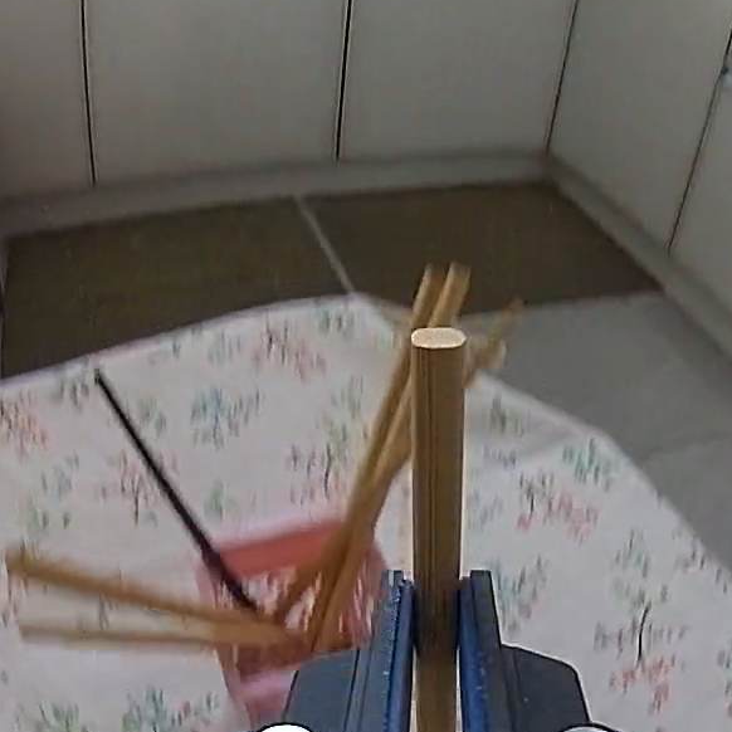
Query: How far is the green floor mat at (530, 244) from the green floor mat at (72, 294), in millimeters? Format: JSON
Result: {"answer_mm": 730}
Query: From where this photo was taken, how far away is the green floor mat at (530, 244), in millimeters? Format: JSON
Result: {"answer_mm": 1270}
